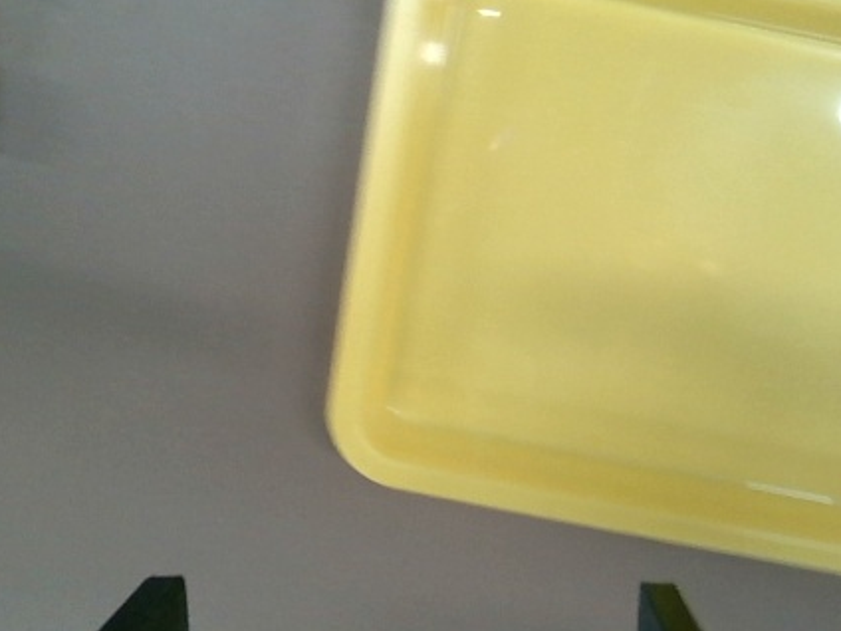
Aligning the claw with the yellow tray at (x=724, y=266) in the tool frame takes 0.135 m to the right and 0.060 m up.
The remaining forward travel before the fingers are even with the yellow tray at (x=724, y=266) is 0.212 m.
